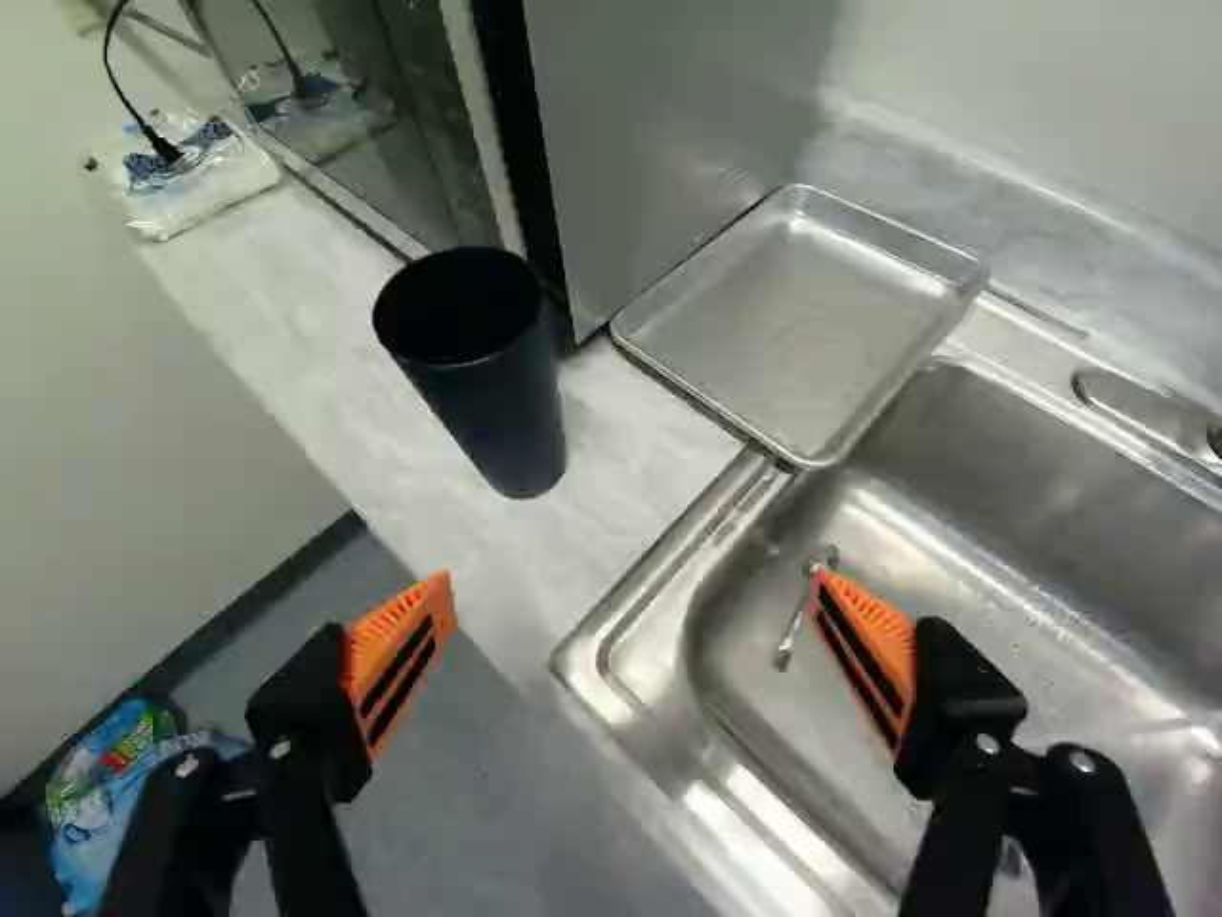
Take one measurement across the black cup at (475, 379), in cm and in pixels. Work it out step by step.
Actual size ≈ 8.1 cm
Opposite edges: (434, 411), (549, 322)
Apparent size = sqrt((549 - 434)^2 + (411 - 322)^2) = 145 px
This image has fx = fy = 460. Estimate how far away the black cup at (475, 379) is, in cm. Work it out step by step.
Depth = focal length * actual size / apparent size = 460 * 8.1 / 145 = 25.7 cm
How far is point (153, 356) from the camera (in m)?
0.709
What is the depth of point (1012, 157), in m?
0.418
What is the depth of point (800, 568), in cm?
54.3
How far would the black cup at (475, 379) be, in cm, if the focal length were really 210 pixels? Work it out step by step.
Depth = focal length * actual size / apparent size = 210 * 8.1 / 145 = 11.7 cm
